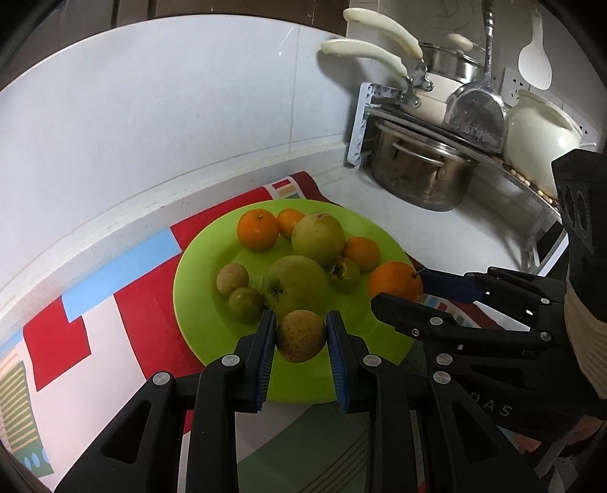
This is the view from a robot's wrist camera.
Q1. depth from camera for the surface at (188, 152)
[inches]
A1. 8.5 inches

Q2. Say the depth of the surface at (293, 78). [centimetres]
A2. 24.2 centimetres

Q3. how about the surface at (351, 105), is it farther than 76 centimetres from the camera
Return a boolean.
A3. false

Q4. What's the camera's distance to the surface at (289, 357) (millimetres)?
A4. 106 millimetres

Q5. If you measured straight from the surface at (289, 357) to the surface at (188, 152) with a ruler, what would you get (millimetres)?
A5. 231 millimetres

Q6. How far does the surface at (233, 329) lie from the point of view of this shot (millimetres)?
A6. 165 millimetres

